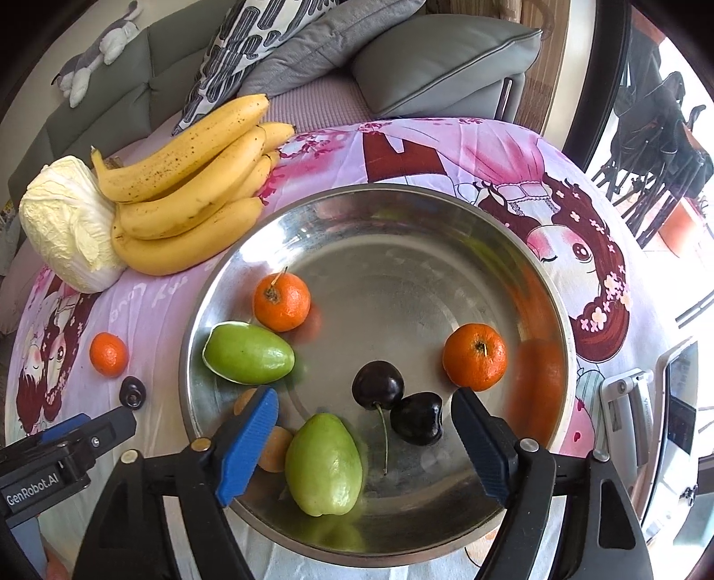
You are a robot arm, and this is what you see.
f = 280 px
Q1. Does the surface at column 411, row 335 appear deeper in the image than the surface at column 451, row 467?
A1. yes

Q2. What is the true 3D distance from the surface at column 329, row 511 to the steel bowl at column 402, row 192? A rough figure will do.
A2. 8 in

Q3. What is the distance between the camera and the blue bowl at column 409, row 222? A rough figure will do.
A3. not visible

